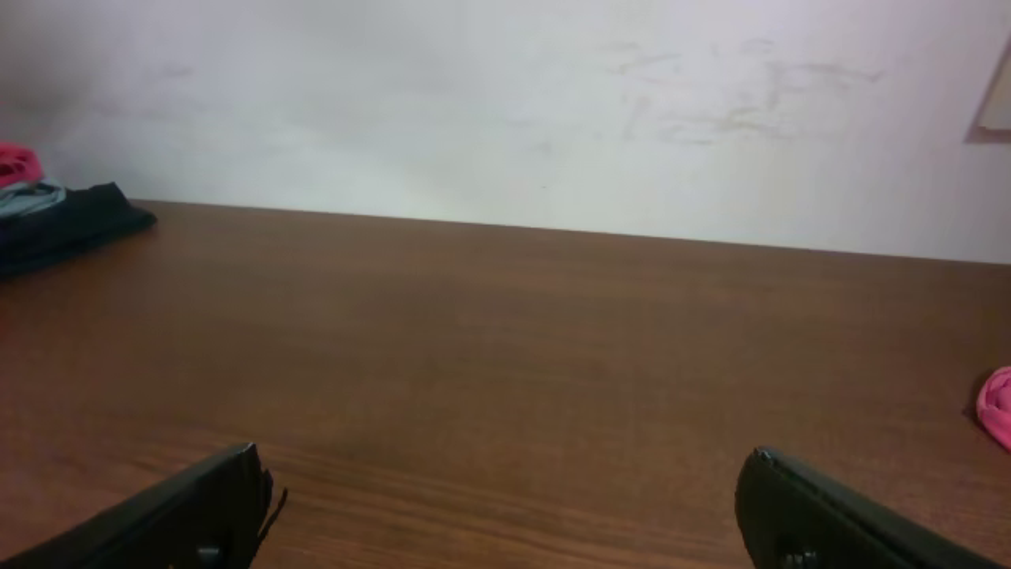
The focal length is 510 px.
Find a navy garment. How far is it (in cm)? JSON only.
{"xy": [48, 236], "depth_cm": 54.3}
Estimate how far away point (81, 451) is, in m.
0.322
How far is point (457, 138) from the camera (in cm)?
59.7
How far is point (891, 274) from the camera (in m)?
0.523
